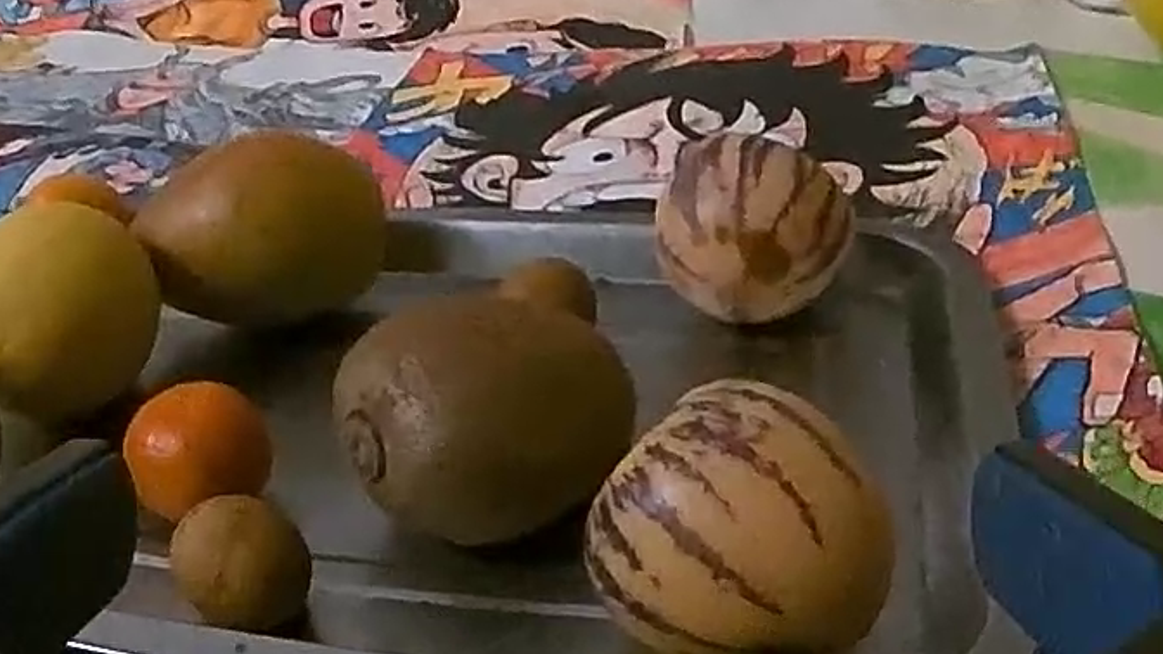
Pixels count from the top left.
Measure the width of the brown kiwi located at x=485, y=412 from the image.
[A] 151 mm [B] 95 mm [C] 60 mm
C
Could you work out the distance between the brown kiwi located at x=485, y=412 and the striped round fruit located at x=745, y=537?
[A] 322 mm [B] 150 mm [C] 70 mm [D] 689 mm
C
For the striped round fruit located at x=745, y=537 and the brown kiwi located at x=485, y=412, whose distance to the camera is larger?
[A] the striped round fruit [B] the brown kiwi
B
